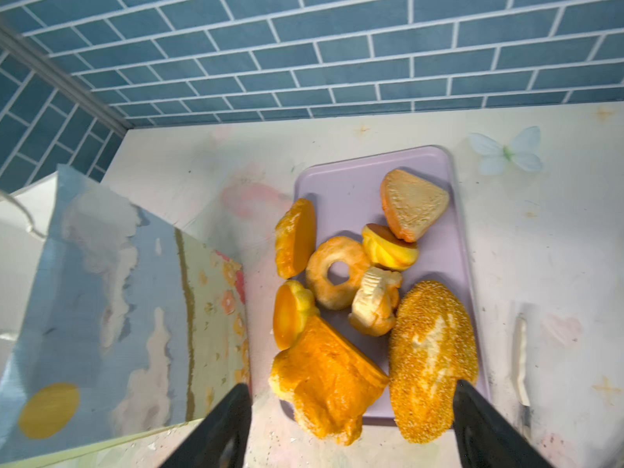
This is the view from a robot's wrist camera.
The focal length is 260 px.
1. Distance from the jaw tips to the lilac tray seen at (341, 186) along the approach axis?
40.1 centimeters.
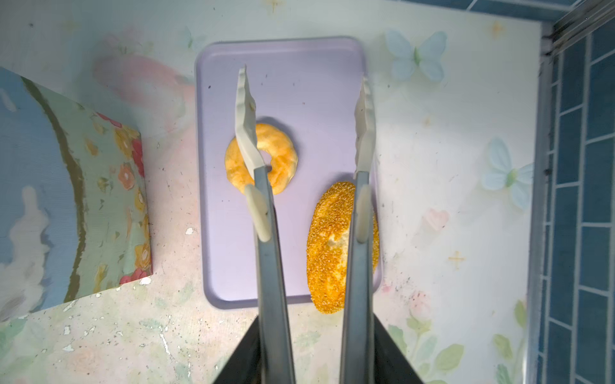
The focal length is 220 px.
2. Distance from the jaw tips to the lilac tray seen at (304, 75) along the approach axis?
33.5 centimeters.
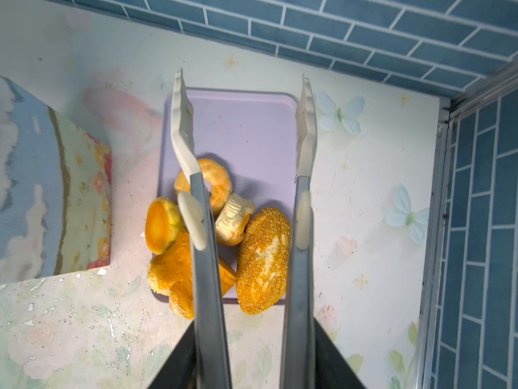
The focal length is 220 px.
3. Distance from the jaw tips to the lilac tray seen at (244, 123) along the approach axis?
40.2 centimeters.
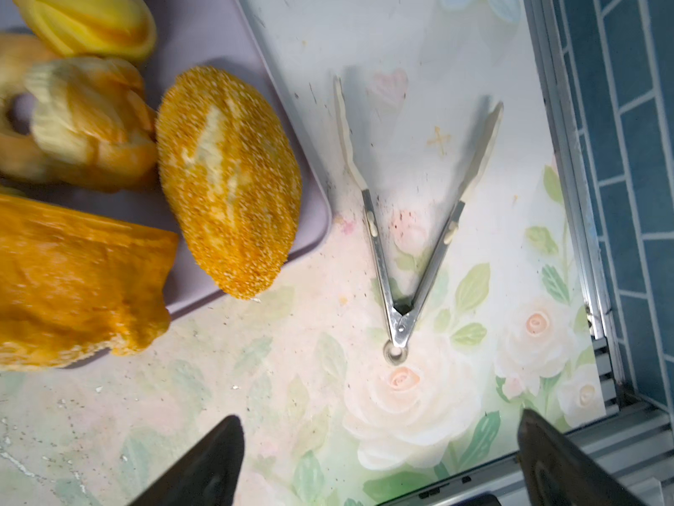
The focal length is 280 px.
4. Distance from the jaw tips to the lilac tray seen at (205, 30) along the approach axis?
24.6 centimeters.
